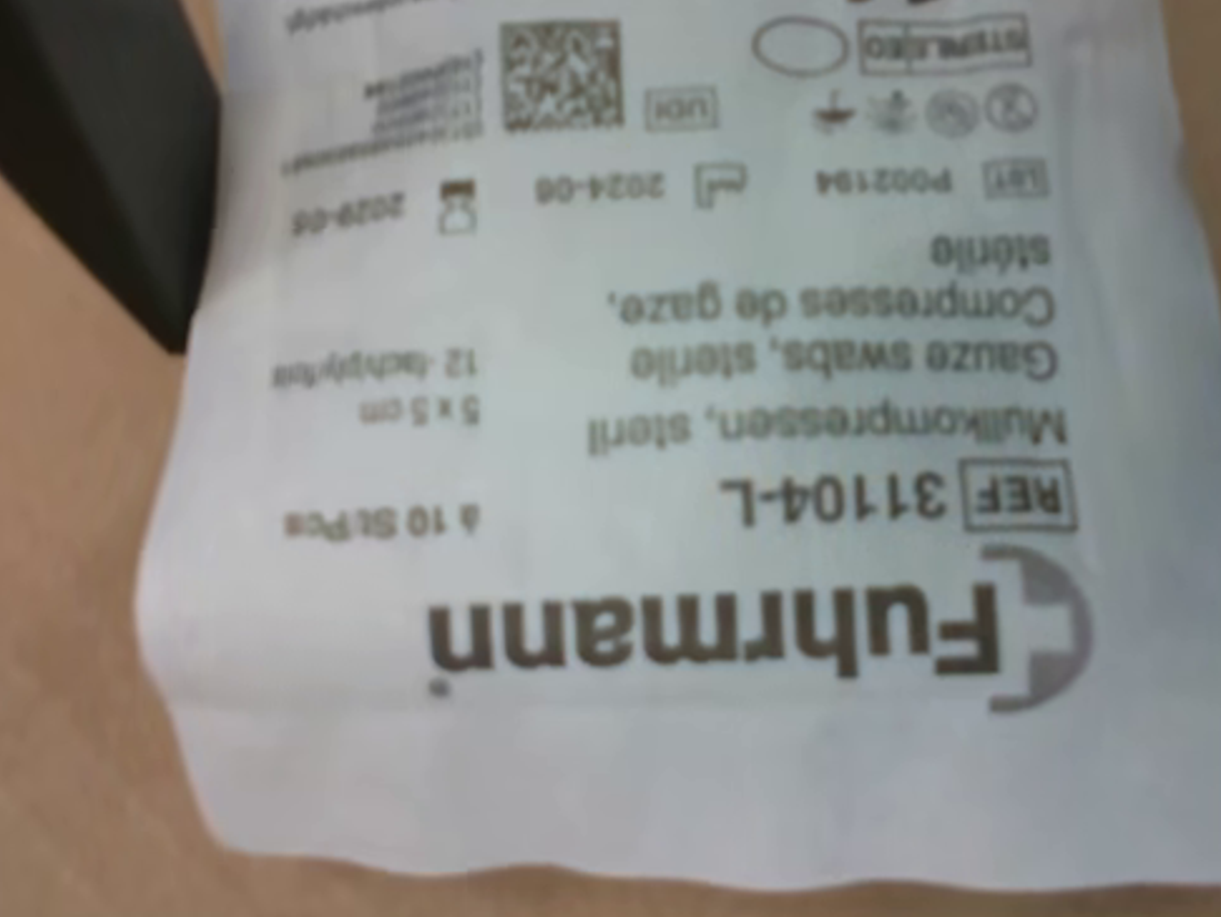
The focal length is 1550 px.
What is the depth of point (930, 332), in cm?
10.0
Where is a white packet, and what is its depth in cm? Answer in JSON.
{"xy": [714, 455], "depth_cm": 9.6}
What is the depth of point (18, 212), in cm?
13.6
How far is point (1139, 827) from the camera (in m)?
0.097
